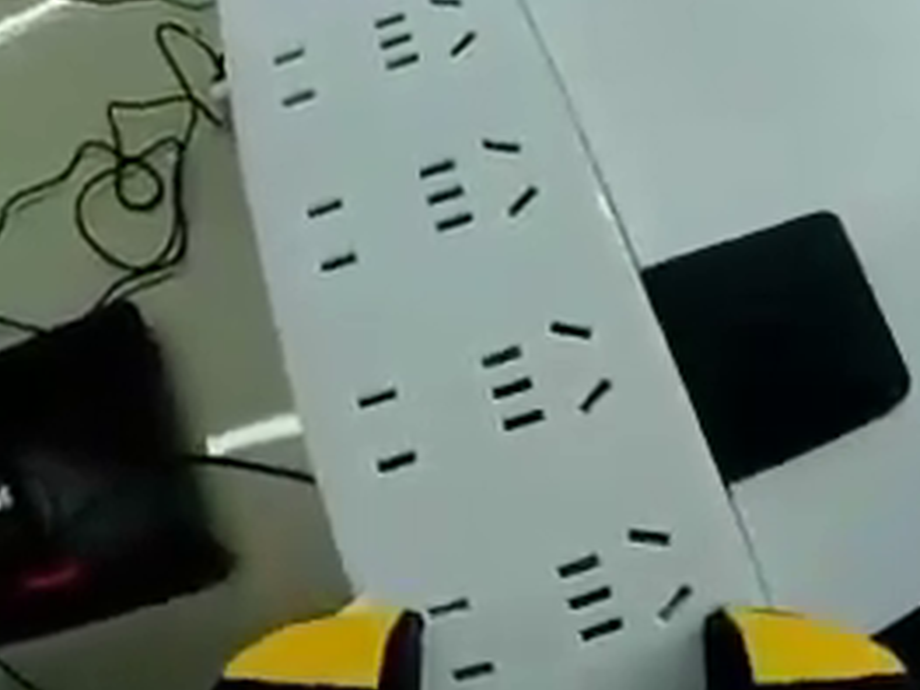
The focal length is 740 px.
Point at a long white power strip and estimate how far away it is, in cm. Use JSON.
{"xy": [453, 288], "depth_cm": 14.2}
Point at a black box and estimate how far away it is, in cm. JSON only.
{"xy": [33, 495], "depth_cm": 70.6}
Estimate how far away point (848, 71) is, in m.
0.189
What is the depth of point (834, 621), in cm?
13.8
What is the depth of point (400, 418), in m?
0.134
